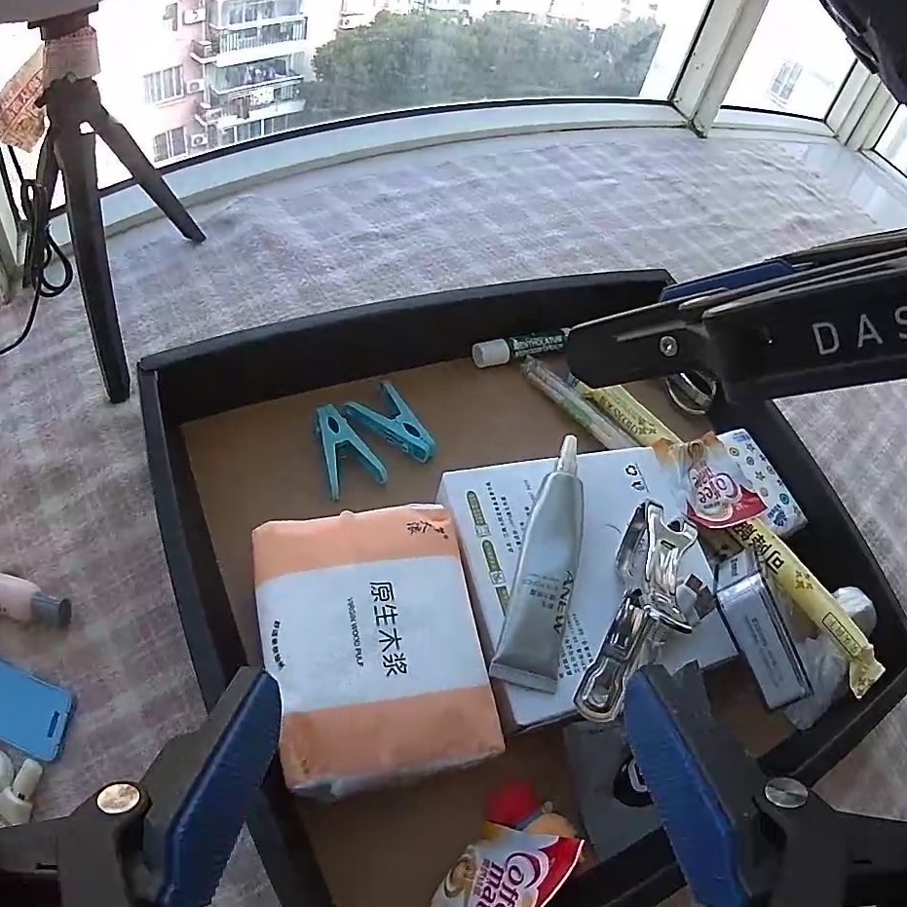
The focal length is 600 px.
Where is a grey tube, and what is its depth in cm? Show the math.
Position in the image: (544, 575)
Edge pixels: (520, 557), (577, 567)
Size in the image = √((577 − 520)² + (567 − 557)²) = 58 px
Actual size ≈ 2.5 cm
Distance = focal length × actual size / size in the image = 600 × 2.5 / 58 = 25.9 cm
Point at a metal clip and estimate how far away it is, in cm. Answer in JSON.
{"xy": [635, 615], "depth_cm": 23.1}
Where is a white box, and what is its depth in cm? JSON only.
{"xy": [618, 492], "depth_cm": 28.7}
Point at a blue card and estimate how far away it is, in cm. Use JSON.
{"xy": [8, 701], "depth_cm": 21.3}
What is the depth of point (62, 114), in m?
0.209
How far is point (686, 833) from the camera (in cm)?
7.8
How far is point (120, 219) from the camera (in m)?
0.374
